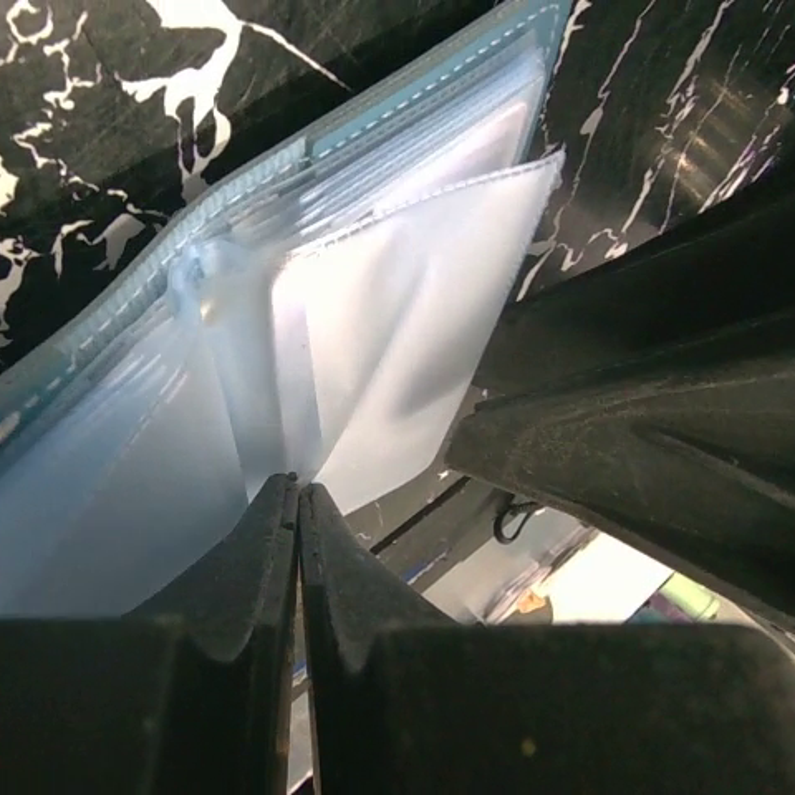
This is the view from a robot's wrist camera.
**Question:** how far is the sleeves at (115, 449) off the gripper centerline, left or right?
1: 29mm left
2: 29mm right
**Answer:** 1

